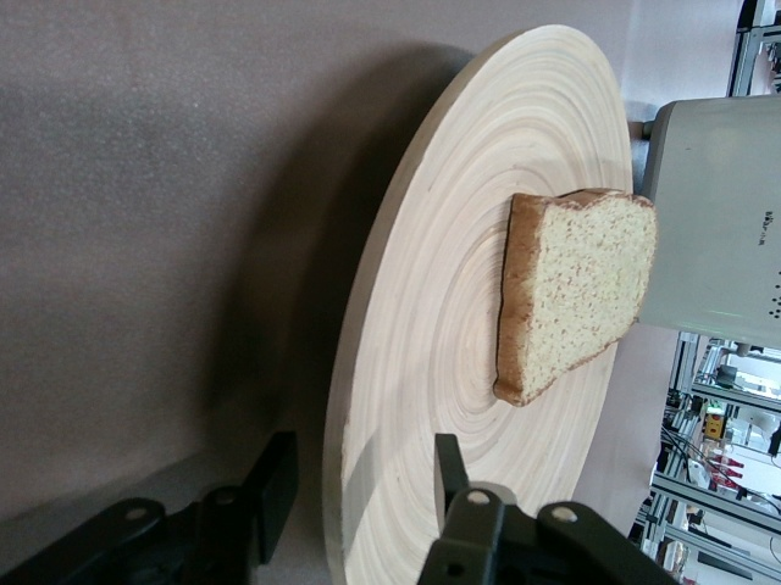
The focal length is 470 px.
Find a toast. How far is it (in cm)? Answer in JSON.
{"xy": [574, 294], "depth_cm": 26.4}
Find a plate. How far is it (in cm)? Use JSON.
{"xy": [427, 306], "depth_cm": 19.1}
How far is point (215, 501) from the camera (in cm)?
11.4
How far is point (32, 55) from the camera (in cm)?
9.3
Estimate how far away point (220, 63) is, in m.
0.124
